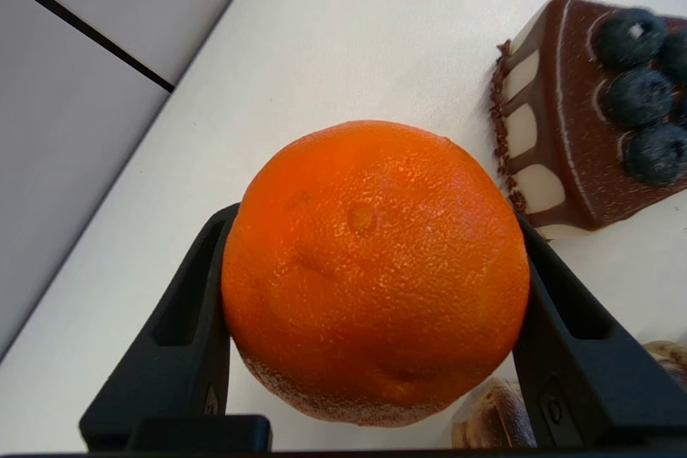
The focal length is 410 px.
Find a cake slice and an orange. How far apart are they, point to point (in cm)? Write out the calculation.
Cake slice: at (609, 121), depth ≈ 11.5 cm
Orange: at (373, 274), depth ≈ 7.1 cm
Offset in the image plane ≈ 8.1 cm
Depth offset = 11.5 − 7.1 = 4.4 cm
Total distance = √(offset in the image plane² + depth offset²) = √(8.1² + 4.4²) = 9.2 cm
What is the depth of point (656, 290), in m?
0.155
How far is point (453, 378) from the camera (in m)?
0.077
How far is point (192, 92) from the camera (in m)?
0.182
